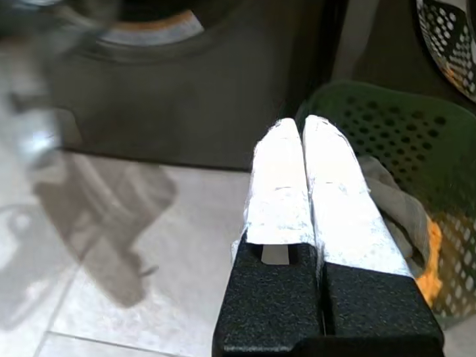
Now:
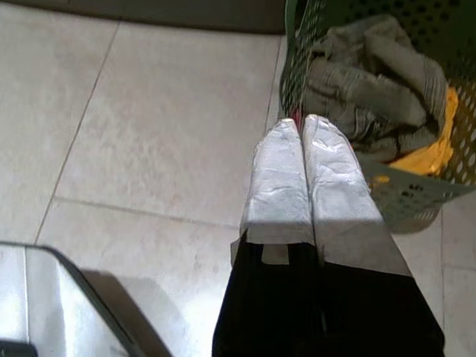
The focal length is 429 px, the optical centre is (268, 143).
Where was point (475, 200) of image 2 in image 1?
[472, 334]
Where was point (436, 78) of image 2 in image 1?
[418, 213]
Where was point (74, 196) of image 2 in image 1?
[69, 330]
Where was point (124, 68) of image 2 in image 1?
[129, 202]
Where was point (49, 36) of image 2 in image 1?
[63, 173]
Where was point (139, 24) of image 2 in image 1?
[146, 163]
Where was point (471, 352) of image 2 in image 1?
out of view
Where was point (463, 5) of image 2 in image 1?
[435, 149]
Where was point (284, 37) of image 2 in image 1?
hidden
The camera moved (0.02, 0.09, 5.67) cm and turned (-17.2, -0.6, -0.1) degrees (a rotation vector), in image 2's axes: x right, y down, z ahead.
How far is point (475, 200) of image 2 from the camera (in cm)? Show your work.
In image 1: (472, 334)
Lens distortion: small
Without the rotation = (472, 334) rotated by (17.2, 0.6, 0.1) degrees = (461, 195)
Shift in x = 461 - 475 = -14 px
Pixels from centre = 461 - 268 = 193 px
Depth = (focal length · move right - pixels from centre · move ahead) / shift = (429 · 0.02 - 193 · 5.67) / (-14) = (8.58 - 1094.31) / (-14) = -1085.73 / (-14) = 77.6 cm
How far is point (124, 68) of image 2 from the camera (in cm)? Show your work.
In image 1: (129, 202)
Lens distortion: small
Without the rotation = (129, 202) rotated by (17.2, 0.6, 0.1) degrees = (133, 72)
Shift in x = 133 - 124 = 9 px, too small to triangulate
Depth ≈ 84.3 cm
